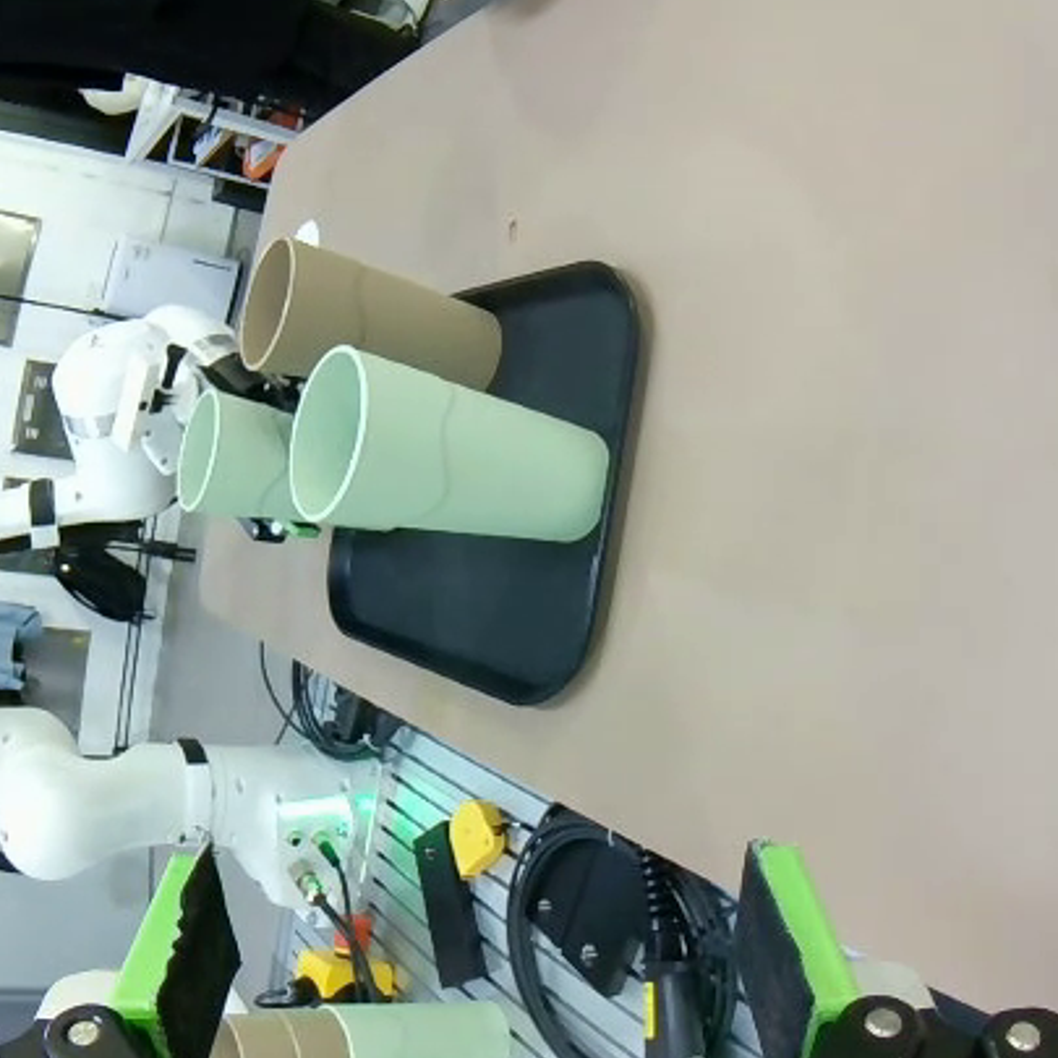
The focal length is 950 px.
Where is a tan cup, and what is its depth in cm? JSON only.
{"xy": [317, 299], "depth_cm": 53.2}
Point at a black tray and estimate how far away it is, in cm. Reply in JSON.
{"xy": [497, 612], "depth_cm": 59.3}
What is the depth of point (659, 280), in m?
0.497
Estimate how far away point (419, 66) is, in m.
0.787
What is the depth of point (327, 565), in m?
0.790
